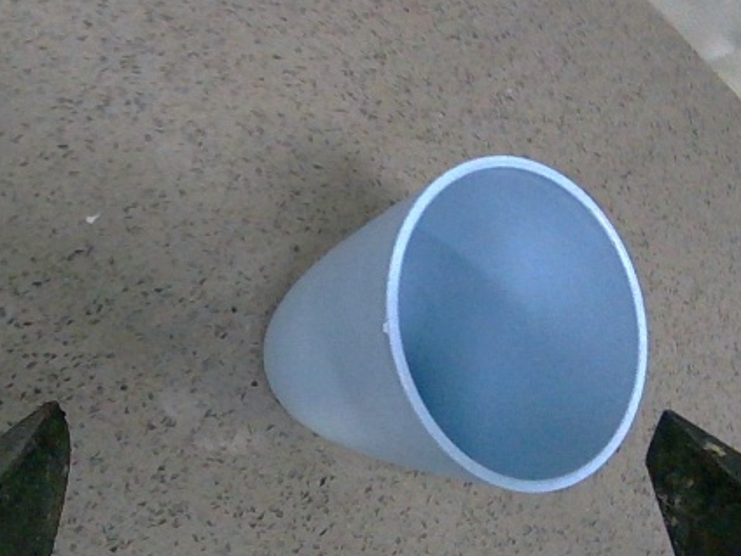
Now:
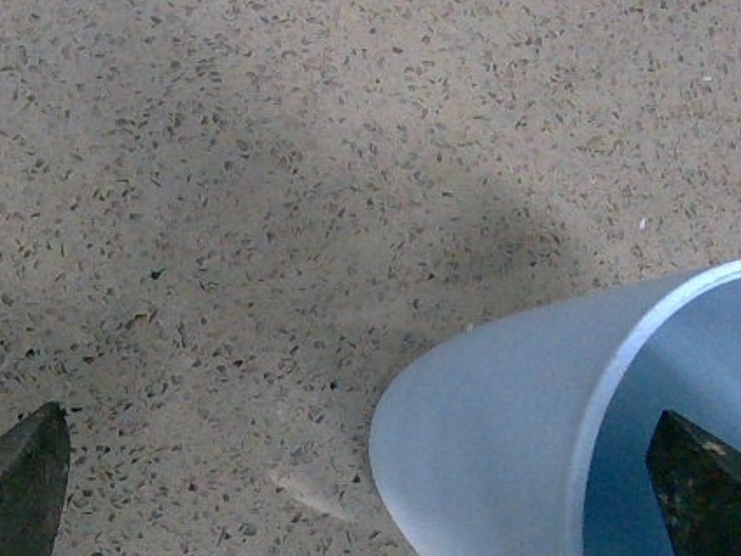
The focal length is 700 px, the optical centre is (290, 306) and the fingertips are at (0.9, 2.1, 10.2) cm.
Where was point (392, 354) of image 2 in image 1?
[279, 286]
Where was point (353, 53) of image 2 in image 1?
[243, 57]
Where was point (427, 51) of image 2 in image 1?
[299, 59]
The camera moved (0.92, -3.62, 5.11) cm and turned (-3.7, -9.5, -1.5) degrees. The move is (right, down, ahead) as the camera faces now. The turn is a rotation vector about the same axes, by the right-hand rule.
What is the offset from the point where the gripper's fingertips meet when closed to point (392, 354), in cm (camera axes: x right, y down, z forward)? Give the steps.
Same point in image 1: (279, 286)
Lens distortion: small
With the camera's turn undone = (279, 286) rotated by (3.7, 9.5, 1.5) degrees = (397, 241)
Shift in y = 241 − 354 = -113 px
Pixels from centre = 241 − 306 = -65 px
Depth = (focal length × move down − pixels from centre × move ahead) ÷ shift = (700 × (-3.62) − (-65) × 5.11) ÷ (-113) = (-2534 − (-332.15)) ÷ (-113) = -2201.85 ÷ (-113) = 19.5 cm
Right of the camera = (x − centre x) × depth ÷ focal length = (392 − 290) × 19.5 ÷ 700 = 2.8 cm
Down from the camera = (y − centre y) × depth ÷ focal length = (354 − 306) × 19.5 ÷ 700 = 1.3 cm
Offset = (right, down, depth) − fingertips = (2.8, 1.3, 19.5) − (0.9, 2.1, 10.2) = (1.9, -0.8, 9.3) cm
Is that point where the fingertips would close? no
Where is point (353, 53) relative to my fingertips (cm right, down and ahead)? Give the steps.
Same point in image 1: (243, 57)
Lens distortion: small
With the camera's turn undone = (243, 57) rotated by (3.7, 9.5, 1.5) degrees = (367, 4)
Shift in y = 4 − 53 = -49 px
Pixels from centre = 4 − 306 = -302 px
Depth = (focal length × move down − pixels from centre × move ahead) ÷ shift = (700 × (-3.62) − (-302) × 5.11) ÷ (-49) = (-2534 − (-1543.22)) ÷ (-49) = -990.78 ÷ (-49) = 20.2 cm
Right of the camera = (x − centre x) × depth ÷ focal length = (353 − 290) × 20.2 ÷ 700 = 1.8 cm
Down from the camera = (y − centre y) × depth ÷ focal length = (53 − 306) × 20.2 ÷ 700 = -7.3 cm
Offset = (right, down, depth) − fingertips = (1.8, -7.3, 20.2) − (0.9, 2.1, 10.2) = (0.9, -9.4, 10.0) cm
Is that point where the fingertips would close? no
